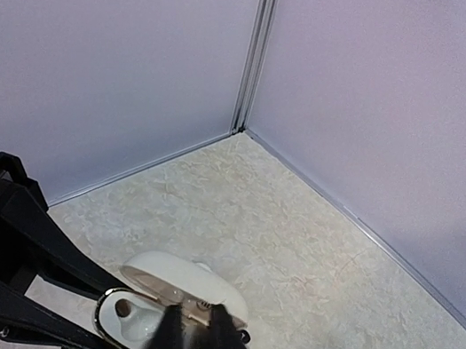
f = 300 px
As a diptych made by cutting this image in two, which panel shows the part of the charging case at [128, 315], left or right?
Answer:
left
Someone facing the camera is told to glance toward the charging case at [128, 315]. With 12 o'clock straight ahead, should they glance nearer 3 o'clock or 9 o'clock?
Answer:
3 o'clock
